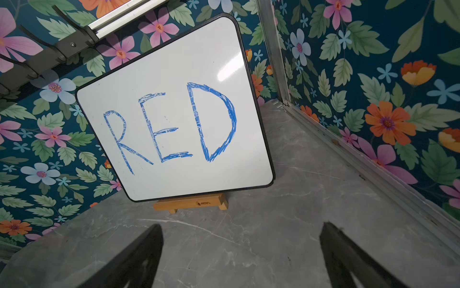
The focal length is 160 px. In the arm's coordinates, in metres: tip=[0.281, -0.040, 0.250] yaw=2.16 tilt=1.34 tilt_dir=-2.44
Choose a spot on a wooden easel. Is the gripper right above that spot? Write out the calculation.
Wooden easel: at (208, 200)
Where the gripper would land: below the picture
Offset right in the picture ≈ -0.149 m
Offset up in the picture ≈ 0.148 m
Picture right, in the arm's axes = (cos(yaw), sin(yaw)) = (cos(2.16), sin(2.16)) = (-0.556, 0.831)
Picture up, in the arm's axes = (-sin(yaw), cos(yaw)) = (-0.831, -0.556)
Move = offset right * picture right + offset up * picture up = -0.149 * (-0.556, 0.831) + 0.148 * (-0.831, -0.556) = (-0.040, -0.206) m
Goal = tip + move = (0.281, -0.040) + (-0.040, -0.206) = (0.241, -0.246) m
Distance to move = sqrt((-0.040)^2 + (-0.206)^2) = 0.210 m
Lined up (within 0.02 m)? 0.210 >= 0.02, so no
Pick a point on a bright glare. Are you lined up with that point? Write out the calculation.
Bright glare: at (235, 63)
Where the gripper would land: below the picture
Offset right in the picture ≈ 0.000 m
Offset up in the picture ≈ 0.243 m
Picture right, in the arm's axes = (cos(yaw), sin(yaw)) = (cos(2.16), sin(2.16)) = (-0.556, 0.831)
Picture up, in the arm's axes = (-sin(yaw), cos(yaw)) = (-0.831, -0.556)
Move = offset right * picture right + offset up * picture up = 0.000 * (-0.556, 0.831) + 0.243 * (-0.831, -0.556) = (-0.202, -0.135) m
Goal = tip + move = (0.281, -0.040) + (-0.202, -0.135) = (0.079, -0.175) m
Distance to move = sqrt((-0.202)^2 + (-0.135)^2) = 0.243 m
Lined up (within 0.02 m)? 0.243 >= 0.02, so no
